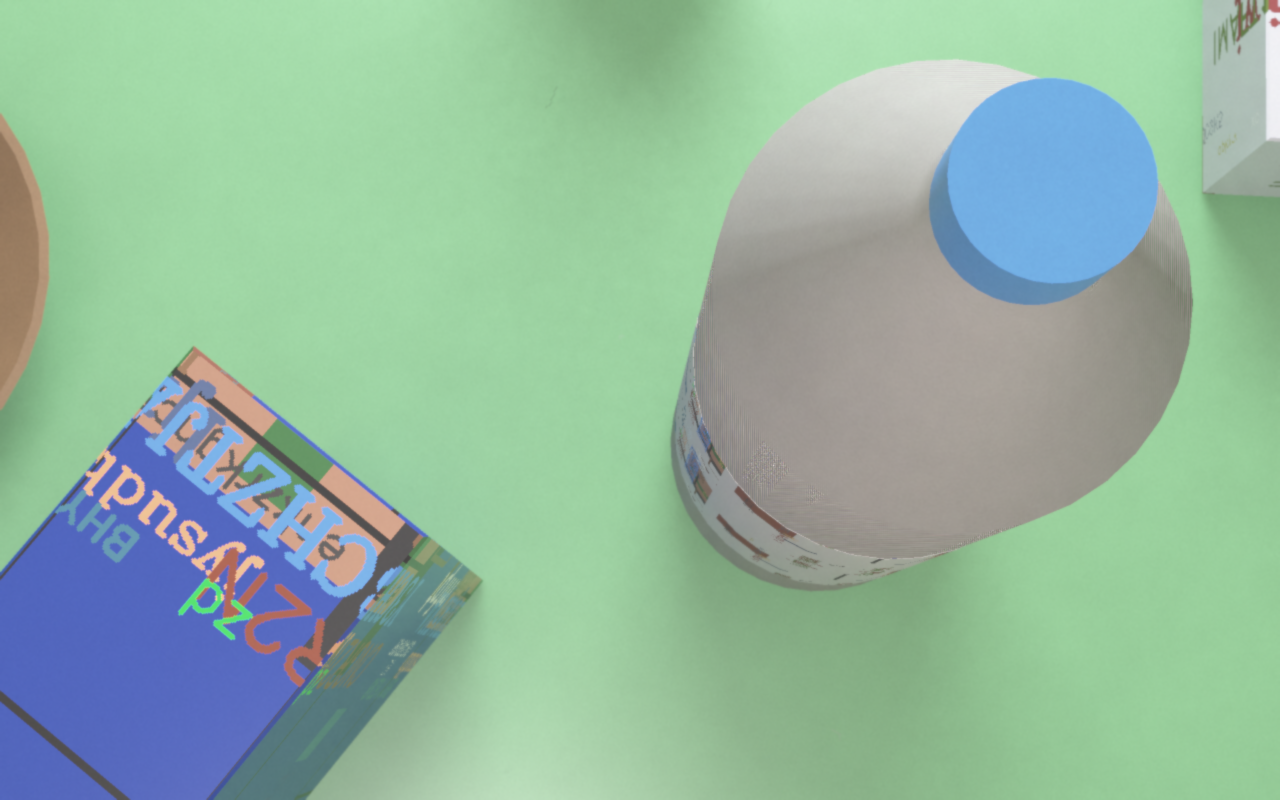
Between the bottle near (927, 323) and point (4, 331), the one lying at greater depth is point (4, 331).
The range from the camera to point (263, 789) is 17.7 inches.
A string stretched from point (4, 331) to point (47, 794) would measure 8.4 inches.
